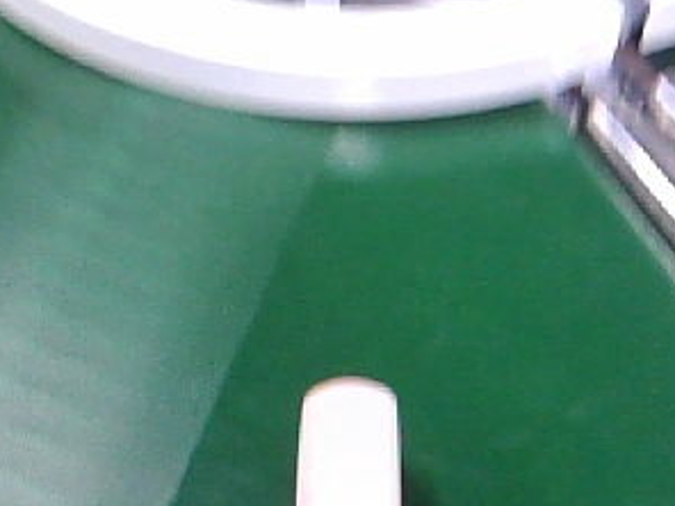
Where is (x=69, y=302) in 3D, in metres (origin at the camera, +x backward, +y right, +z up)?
(-0.533, -0.125, -0.023)

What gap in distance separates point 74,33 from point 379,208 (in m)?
0.197

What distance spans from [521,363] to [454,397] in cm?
3.8

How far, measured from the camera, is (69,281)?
54.1cm

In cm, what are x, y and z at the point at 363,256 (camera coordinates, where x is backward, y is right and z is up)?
(-55.4, 1.4, -0.2)

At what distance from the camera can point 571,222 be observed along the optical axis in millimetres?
574

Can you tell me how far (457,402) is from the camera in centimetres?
50.3

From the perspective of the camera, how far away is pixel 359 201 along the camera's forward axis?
1.896 ft

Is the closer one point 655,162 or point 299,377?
point 299,377

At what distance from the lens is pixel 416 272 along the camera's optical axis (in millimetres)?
549

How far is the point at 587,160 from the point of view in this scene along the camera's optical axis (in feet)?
1.981

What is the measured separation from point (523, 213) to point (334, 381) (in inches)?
5.63

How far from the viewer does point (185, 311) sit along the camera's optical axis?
20.91 inches

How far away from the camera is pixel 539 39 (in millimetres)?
605

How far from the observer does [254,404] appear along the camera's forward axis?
498 mm

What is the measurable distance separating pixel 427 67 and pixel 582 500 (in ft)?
0.807

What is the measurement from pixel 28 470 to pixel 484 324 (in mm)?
215

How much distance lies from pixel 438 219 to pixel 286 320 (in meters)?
0.100

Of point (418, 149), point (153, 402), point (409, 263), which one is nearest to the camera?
point (153, 402)

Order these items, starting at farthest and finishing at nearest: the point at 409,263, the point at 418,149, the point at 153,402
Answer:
1. the point at 418,149
2. the point at 409,263
3. the point at 153,402

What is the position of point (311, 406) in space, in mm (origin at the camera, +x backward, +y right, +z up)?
(-433, -10, -60)

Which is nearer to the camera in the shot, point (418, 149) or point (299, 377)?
point (299, 377)
